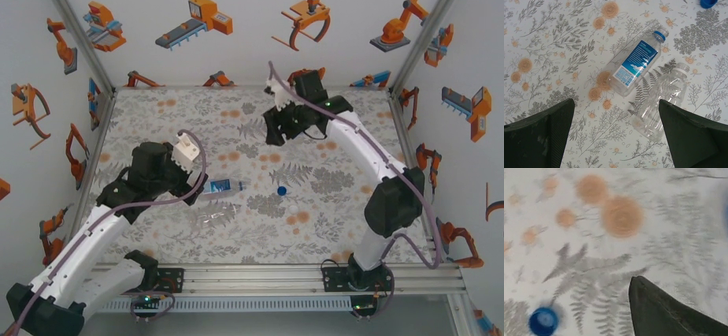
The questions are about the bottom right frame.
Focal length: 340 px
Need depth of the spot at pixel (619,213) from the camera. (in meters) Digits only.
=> 0.341
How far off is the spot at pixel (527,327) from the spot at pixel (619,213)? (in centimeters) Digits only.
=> 15.8
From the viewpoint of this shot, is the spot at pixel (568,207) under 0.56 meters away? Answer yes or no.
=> Yes
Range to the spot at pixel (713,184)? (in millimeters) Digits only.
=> 335
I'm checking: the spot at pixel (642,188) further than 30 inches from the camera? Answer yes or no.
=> No
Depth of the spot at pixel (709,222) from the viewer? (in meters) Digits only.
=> 0.340
